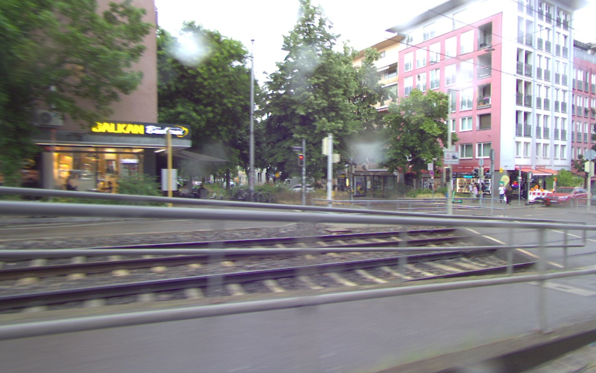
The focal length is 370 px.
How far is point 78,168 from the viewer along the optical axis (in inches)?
743

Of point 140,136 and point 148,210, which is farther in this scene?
point 140,136

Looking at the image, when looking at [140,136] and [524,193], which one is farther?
[524,193]

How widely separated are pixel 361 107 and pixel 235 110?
19982 mm

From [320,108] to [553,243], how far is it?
61.6 feet

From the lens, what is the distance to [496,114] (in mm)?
36456

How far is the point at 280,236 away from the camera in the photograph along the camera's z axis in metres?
10.1

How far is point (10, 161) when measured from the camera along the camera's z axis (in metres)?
13.3

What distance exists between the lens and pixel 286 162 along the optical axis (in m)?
24.0

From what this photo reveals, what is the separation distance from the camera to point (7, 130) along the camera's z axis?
13080 millimetres

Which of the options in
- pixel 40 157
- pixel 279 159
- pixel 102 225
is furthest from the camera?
pixel 279 159

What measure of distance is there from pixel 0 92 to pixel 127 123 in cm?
595

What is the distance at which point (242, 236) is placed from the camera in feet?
33.6

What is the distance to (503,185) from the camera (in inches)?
1310

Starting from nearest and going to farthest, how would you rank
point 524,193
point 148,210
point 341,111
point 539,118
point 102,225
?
point 102,225 → point 148,210 → point 341,111 → point 524,193 → point 539,118

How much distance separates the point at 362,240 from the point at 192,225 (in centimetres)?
566

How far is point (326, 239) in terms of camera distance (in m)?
10.7

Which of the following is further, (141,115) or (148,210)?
(141,115)

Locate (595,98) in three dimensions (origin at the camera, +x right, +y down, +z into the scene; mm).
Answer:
(37873, -10703, 46410)

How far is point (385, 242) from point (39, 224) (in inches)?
432

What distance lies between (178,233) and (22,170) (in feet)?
38.3

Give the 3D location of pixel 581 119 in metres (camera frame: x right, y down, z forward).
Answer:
(34.62, -7.88, 44.60)

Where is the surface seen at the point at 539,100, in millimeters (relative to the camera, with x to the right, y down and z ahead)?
(25583, -8717, 38650)
